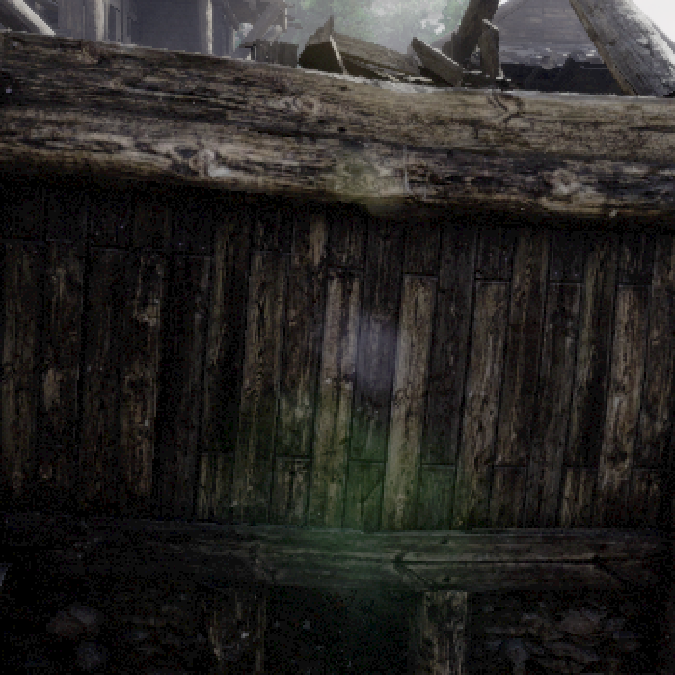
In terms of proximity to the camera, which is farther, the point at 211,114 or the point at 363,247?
the point at 363,247

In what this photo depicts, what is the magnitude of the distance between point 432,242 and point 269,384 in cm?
137

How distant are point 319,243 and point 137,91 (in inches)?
54.1

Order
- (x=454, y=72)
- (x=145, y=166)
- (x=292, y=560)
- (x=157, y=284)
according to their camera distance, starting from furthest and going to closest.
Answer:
(x=454, y=72) → (x=292, y=560) → (x=157, y=284) → (x=145, y=166)

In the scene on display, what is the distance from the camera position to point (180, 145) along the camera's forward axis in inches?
136

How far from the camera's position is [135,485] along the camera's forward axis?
4092 mm

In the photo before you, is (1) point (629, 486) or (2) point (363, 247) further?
(1) point (629, 486)

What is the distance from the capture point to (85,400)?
394 cm

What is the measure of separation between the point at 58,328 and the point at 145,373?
1.87 ft

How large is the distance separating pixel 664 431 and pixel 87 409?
375cm

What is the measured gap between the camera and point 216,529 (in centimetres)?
419

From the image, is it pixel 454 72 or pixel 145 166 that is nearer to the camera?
pixel 145 166

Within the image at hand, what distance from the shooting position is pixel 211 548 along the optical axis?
4225 mm

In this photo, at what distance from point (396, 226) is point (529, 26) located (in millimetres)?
20624

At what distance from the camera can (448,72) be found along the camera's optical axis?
6.53 m

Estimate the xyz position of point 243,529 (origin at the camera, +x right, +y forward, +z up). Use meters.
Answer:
(-0.59, 4.20, -1.20)

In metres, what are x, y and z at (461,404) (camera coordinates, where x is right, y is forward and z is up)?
(0.82, 4.11, -0.41)

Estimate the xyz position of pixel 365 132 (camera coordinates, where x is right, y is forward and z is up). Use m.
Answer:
(0.17, 3.59, 1.25)

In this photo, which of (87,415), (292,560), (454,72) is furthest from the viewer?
(454,72)

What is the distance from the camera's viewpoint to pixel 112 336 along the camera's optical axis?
385 centimetres

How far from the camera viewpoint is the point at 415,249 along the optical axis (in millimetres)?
3832

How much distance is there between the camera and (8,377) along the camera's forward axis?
12.7 ft

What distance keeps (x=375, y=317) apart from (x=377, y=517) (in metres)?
1.35
